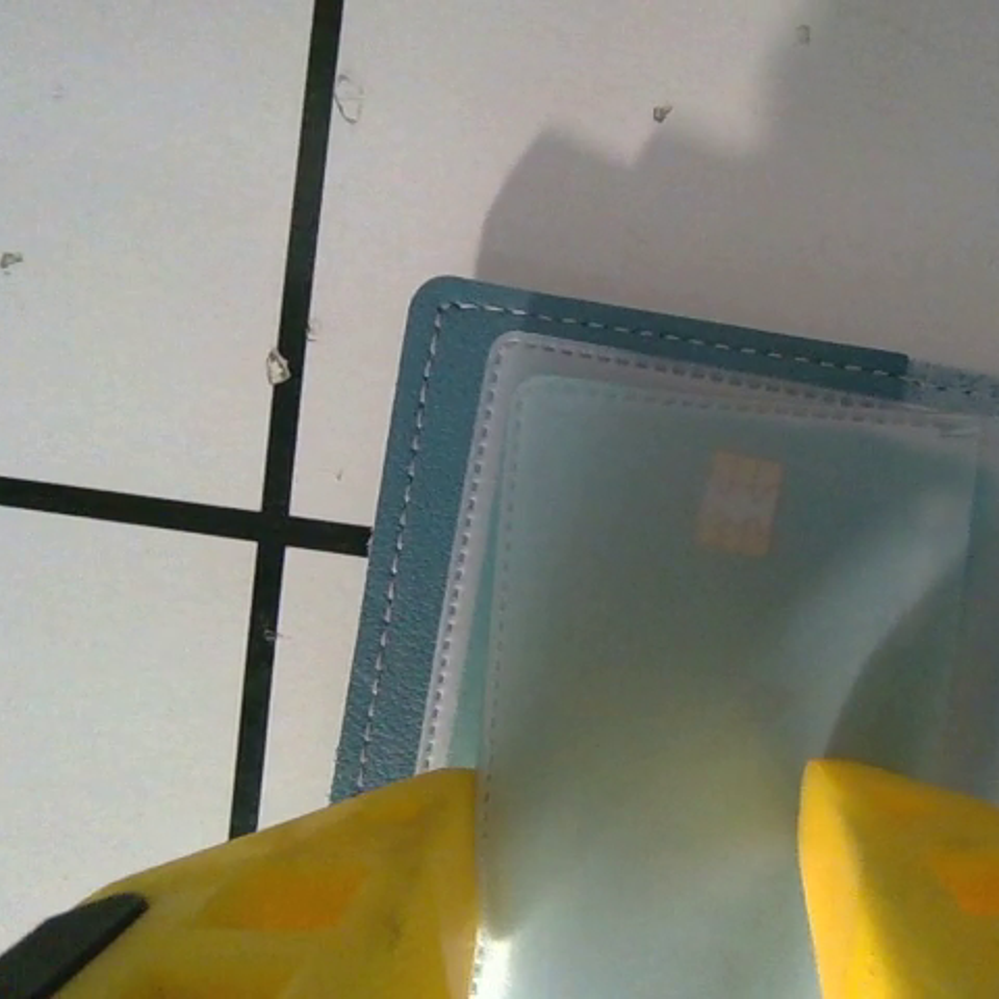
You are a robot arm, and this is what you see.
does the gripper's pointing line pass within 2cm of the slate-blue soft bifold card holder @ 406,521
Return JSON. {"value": false}
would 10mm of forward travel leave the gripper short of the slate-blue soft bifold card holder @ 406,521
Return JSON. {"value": true}
